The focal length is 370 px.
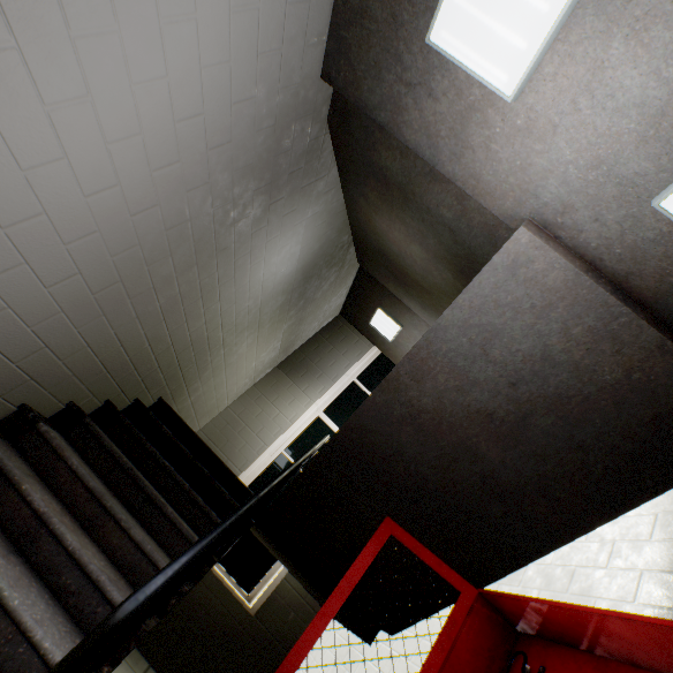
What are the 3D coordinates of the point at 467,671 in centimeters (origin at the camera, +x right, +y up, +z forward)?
(68, -172, 182)

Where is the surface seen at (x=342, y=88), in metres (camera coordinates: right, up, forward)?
(0.04, 1.47, 2.24)

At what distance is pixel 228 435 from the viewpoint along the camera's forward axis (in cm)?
539

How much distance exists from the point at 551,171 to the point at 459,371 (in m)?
1.14

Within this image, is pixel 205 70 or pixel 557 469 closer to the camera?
pixel 205 70

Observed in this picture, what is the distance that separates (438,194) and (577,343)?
1.23 m

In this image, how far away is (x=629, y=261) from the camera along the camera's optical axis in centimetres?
173

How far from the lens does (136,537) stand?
2089 millimetres

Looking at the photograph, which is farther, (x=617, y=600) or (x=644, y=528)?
(x=644, y=528)

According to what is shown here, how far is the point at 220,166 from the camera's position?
2187 millimetres

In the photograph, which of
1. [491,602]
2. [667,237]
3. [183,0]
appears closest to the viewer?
[183,0]

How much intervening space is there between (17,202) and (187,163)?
0.77 m

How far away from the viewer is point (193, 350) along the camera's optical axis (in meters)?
3.51

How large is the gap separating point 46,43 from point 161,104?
18.1 inches

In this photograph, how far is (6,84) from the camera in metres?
1.25

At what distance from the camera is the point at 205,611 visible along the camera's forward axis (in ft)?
14.2

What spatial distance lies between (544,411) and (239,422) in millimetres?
4431

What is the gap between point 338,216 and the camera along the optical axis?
3.88m

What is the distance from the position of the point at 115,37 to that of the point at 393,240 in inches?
101

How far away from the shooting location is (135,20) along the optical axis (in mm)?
1397

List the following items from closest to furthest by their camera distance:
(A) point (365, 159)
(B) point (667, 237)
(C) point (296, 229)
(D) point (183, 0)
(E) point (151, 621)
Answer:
1. (D) point (183, 0)
2. (B) point (667, 237)
3. (E) point (151, 621)
4. (A) point (365, 159)
5. (C) point (296, 229)

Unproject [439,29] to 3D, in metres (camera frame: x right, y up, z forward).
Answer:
(0.47, 1.38, 1.69)
